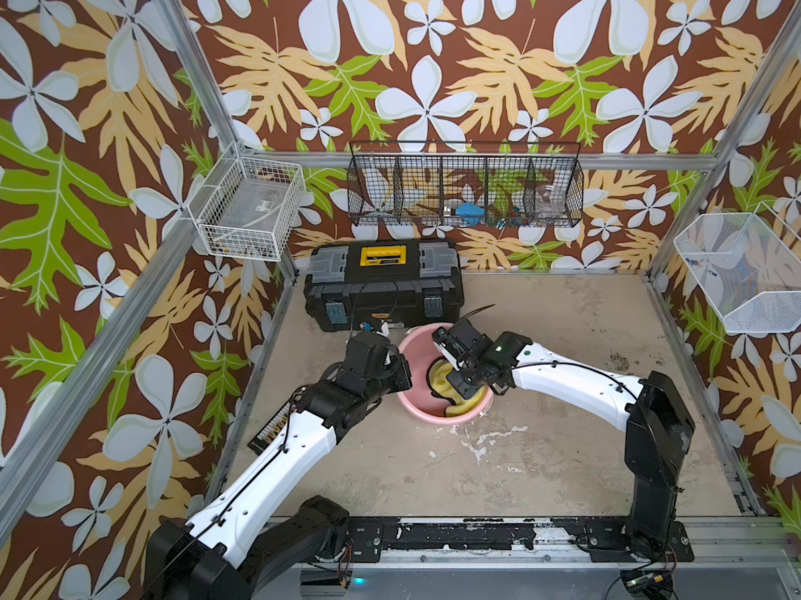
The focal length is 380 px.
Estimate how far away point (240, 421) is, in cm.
96.4
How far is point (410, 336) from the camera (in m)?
0.809
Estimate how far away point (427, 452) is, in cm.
87.0
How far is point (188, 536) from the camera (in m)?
0.400
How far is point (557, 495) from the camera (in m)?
0.817
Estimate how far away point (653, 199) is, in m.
1.066
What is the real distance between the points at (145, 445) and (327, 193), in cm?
70.5
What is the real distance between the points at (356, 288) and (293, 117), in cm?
42.1
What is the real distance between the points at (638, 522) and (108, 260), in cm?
95.7
